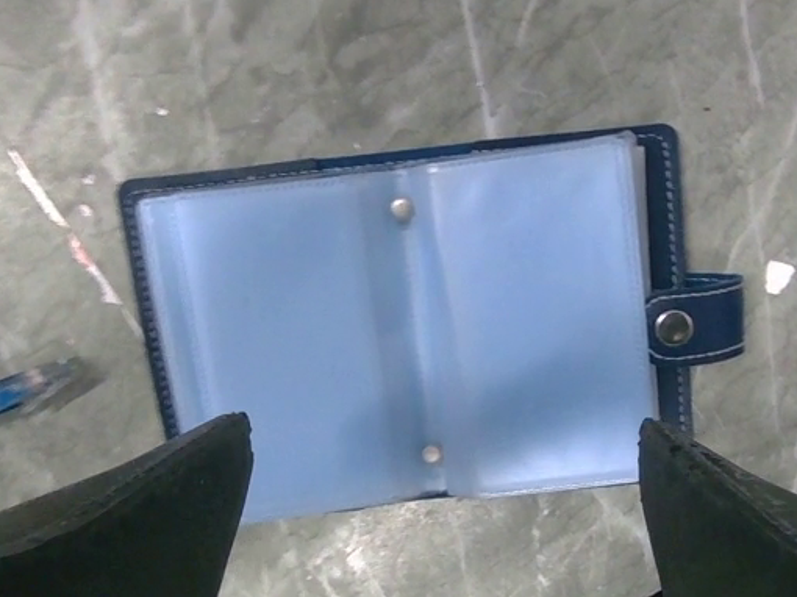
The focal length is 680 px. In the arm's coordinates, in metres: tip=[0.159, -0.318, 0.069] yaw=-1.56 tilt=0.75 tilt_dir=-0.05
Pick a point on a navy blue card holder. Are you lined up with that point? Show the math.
Navy blue card holder: at (411, 322)
Going straight down, the gripper lands at: (441, 390)
Error right in the image ≈ -0.009 m
Error up in the image ≈ 0.019 m
Image right, in the arm's axes = (cos(yaw), sin(yaw)) = (cos(-1.56), sin(-1.56)) = (0.011, -1.000)
Image up, in the arm's axes = (-sin(yaw), cos(yaw)) = (1.000, 0.011)
Move = error right × image right + error up × image up = -0.009 × (0.011, -1.000) + 0.019 × (1.000, 0.011) = (0.019, 0.009) m
Goal = tip + move = (0.159, -0.318) + (0.019, 0.009) = (0.178, -0.309) m
Distance to move = √(0.019² + 0.009²) = 0.021 m
Lined up (within 0.02 m)? 0.021 ≥ 0.02, so no
